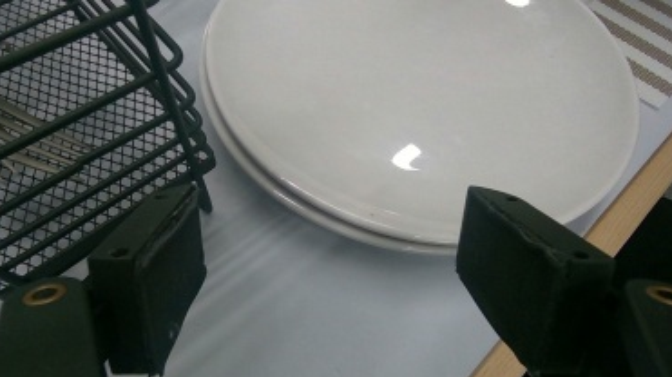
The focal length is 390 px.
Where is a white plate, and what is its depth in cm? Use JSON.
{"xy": [395, 102], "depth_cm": 19.7}
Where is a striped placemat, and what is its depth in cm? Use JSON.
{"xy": [649, 22], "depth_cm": 24.5}
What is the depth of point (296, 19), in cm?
21.2
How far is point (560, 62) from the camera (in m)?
0.207
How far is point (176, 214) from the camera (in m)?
0.087
